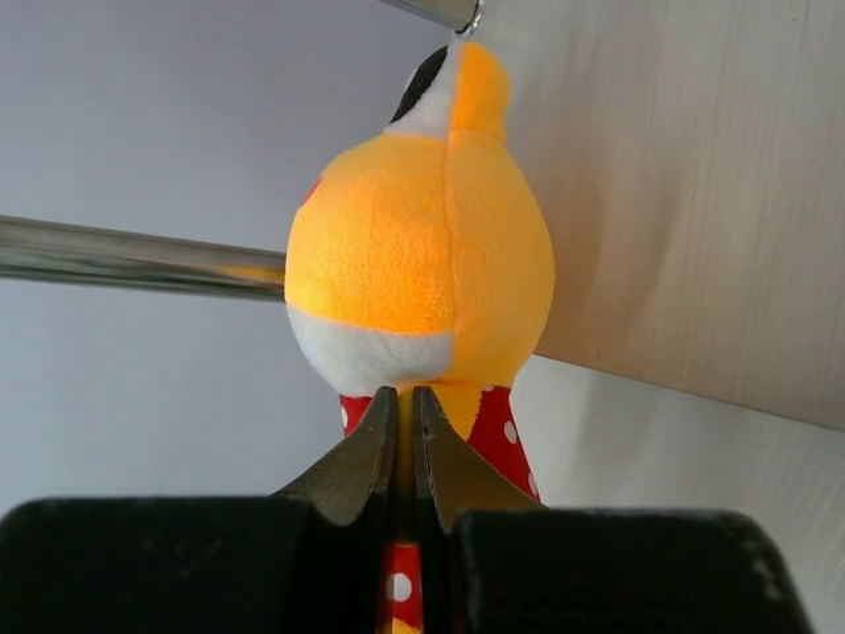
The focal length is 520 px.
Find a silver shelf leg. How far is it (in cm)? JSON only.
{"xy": [132, 258], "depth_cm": 21.4}
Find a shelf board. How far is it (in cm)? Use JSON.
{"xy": [687, 198], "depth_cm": 15.3}
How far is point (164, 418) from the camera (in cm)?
40.7
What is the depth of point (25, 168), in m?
0.311
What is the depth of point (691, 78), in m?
0.154
